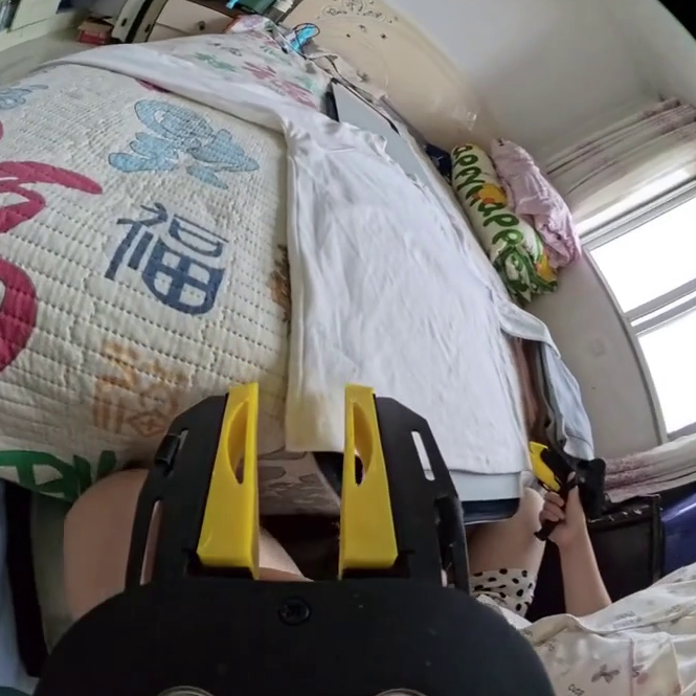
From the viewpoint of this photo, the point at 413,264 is sixty-six centimetres away.
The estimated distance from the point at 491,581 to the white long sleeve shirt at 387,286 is eighty-five centimetres.
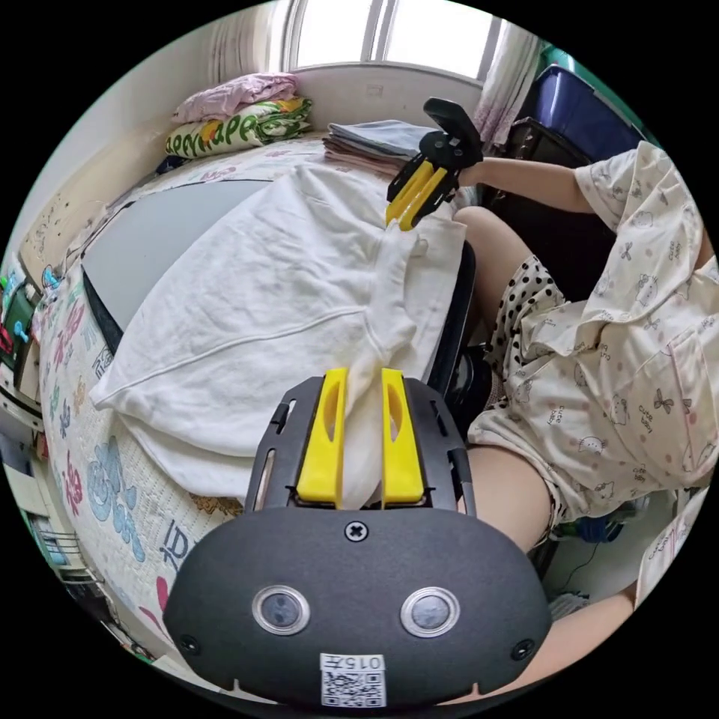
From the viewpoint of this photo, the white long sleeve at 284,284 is thirty-seven centimetres away.
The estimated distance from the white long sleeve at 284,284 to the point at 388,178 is seventy-seven centimetres.
